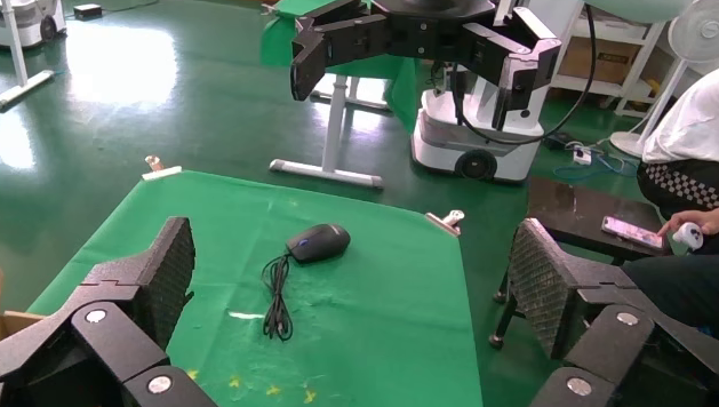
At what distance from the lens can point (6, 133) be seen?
2264 millimetres

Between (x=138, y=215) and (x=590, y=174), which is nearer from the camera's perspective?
(x=138, y=215)

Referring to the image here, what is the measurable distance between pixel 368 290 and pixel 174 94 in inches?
98.25

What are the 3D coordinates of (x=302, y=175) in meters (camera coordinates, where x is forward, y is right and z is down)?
(2.332, -0.273, -0.131)

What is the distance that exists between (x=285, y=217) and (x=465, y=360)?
38.3 cm

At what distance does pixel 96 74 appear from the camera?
9.610 feet

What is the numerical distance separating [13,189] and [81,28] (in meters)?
2.21

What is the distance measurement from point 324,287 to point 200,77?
2.72m

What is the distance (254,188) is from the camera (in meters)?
0.93

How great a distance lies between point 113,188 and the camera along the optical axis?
6.677 feet

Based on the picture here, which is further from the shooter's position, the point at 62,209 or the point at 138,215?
the point at 62,209

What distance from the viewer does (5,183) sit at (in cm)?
195.5

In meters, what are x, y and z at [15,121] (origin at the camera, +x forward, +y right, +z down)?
(2.367, -1.732, -0.413)

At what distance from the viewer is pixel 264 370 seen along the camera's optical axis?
23.59 inches

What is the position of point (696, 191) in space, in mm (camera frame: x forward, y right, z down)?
(1628, 1051, -37)

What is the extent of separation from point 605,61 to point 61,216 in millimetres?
3422

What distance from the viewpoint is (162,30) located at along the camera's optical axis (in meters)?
3.76

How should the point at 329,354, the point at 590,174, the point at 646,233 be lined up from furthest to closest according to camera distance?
the point at 590,174
the point at 646,233
the point at 329,354

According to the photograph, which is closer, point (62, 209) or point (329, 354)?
point (329, 354)

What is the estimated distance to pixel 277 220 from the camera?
85.9 centimetres

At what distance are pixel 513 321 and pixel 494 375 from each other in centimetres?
25.6

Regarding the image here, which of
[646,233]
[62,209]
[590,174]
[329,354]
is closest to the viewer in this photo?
[329,354]

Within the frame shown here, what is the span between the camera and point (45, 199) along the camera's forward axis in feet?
6.27
